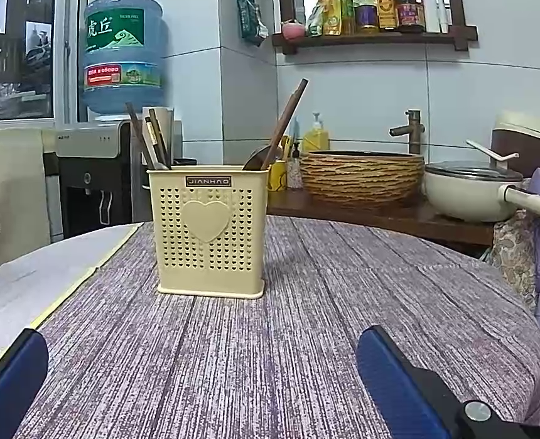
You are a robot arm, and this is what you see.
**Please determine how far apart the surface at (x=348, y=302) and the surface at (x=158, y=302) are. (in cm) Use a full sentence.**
The surface at (x=348, y=302) and the surface at (x=158, y=302) are 22.9 cm apart.

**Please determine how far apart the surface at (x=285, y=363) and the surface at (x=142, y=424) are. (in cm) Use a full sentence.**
The surface at (x=285, y=363) and the surface at (x=142, y=424) are 13.8 cm apart.

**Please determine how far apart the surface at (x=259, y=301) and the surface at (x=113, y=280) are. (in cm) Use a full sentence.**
The surface at (x=259, y=301) and the surface at (x=113, y=280) are 20.5 cm apart.

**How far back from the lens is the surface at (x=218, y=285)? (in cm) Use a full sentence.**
The range from the camera to the surface at (x=218, y=285) is 46.4 cm.

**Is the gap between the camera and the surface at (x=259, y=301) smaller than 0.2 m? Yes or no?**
no

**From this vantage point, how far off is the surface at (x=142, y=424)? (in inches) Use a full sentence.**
From where the picture was taken, the surface at (x=142, y=424) is about 9.2 in away.

